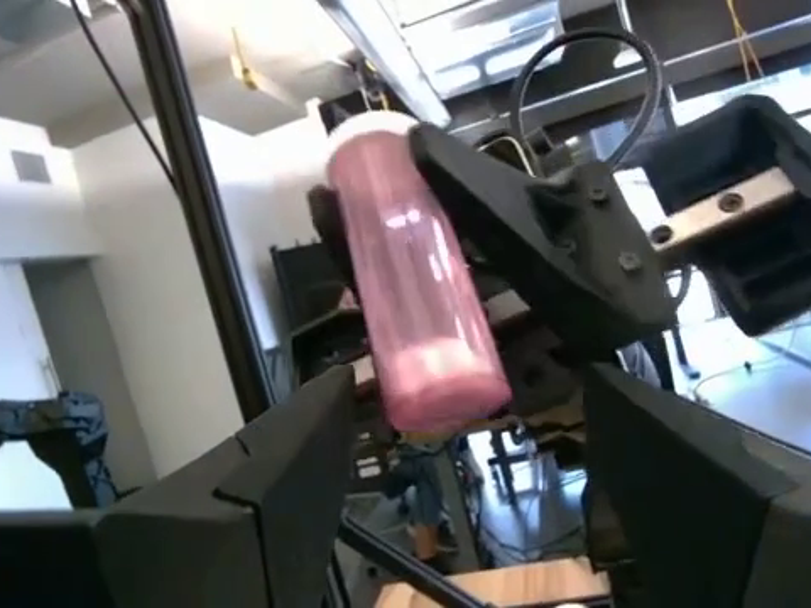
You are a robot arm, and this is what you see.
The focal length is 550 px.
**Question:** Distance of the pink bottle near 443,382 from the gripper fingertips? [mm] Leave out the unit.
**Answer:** 14

